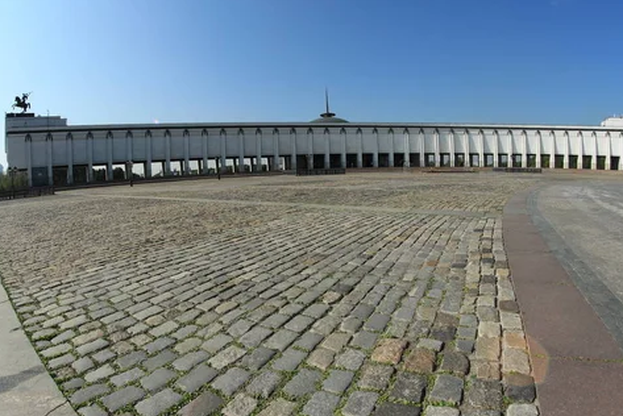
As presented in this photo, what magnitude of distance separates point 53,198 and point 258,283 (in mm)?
31564

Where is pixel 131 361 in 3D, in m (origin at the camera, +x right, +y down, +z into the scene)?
(-1.46, 1.24, 2.91)

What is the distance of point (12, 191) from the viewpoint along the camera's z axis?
116 feet

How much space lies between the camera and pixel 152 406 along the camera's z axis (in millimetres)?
2349

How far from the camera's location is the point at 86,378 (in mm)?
2680

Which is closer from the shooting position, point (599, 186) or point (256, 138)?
point (599, 186)

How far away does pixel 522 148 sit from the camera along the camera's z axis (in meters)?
79.5

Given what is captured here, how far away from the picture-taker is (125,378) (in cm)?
267

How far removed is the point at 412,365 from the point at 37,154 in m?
70.8

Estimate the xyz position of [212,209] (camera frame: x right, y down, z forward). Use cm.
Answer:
(-364, 7, 1339)

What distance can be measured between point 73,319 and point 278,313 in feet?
7.19

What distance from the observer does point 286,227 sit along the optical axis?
9.18m

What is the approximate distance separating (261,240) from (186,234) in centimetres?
204

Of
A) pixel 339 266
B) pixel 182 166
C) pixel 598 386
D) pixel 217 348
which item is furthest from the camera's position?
pixel 182 166

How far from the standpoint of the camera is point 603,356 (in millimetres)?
2768

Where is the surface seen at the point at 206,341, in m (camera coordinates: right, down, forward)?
(-0.93, 1.17, 3.21)

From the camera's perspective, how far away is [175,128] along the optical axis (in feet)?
215

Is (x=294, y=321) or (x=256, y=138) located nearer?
(x=294, y=321)

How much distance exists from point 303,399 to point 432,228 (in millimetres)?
6658

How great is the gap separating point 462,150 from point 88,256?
80482mm

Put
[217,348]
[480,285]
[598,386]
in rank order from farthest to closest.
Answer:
[480,285] > [217,348] > [598,386]

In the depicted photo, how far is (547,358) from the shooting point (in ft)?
9.01

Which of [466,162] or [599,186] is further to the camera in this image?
[466,162]
